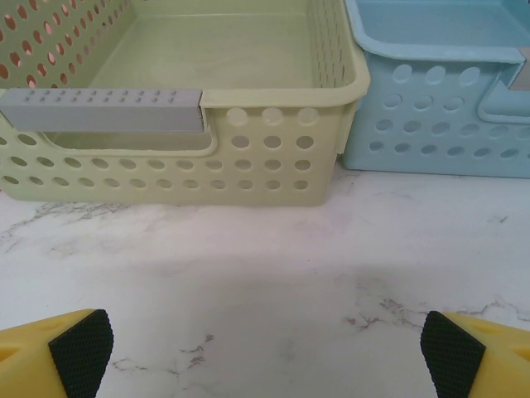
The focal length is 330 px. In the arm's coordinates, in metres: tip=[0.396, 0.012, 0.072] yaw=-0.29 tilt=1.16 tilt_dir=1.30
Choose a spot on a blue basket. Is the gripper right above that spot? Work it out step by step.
Blue basket: pixel (442, 111)
Where the gripper would land: (271, 376)
Error right in the picture ≈ 0.087 m
Error up in the picture ≈ 0.107 m
Picture right, in the arm's axes = (cos(yaw), sin(yaw)) = (cos(-0.29), sin(-0.29)) = (0.958, -0.286)
Picture up, in the arm's axes = (-sin(yaw), cos(yaw)) = (0.286, 0.958)
Move = error right × picture right + error up × picture up = 0.087 × (0.958, -0.286) + 0.107 × (0.286, 0.958) = (0.114, 0.078) m
Goal = tip + move = (0.396, 0.012) + (0.114, 0.078) = (0.510, 0.090) m
Length of the move = √(0.114² + 0.078²) = 0.138 m
Lined up (within 0.02 m)? 0.138 ≥ 0.02, so no
